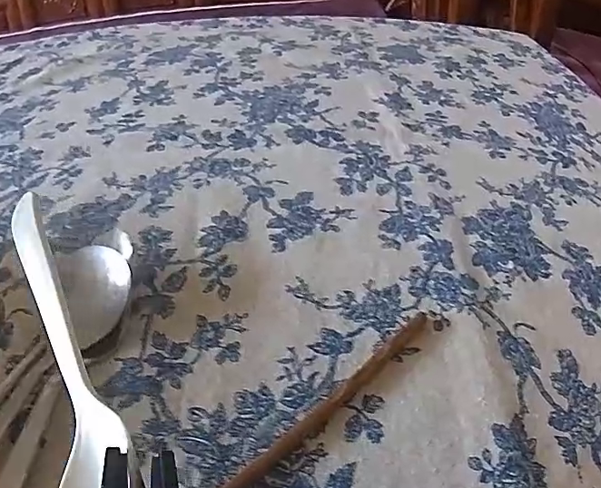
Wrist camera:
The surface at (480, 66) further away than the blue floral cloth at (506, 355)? Yes
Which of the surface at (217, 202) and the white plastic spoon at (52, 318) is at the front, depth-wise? white plastic spoon at (52, 318)
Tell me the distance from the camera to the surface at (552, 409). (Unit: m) 0.202
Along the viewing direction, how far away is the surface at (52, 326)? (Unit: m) 0.146
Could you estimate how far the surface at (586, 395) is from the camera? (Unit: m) 0.208
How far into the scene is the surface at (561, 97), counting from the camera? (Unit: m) 0.480
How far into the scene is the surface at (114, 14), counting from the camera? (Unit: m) 1.223
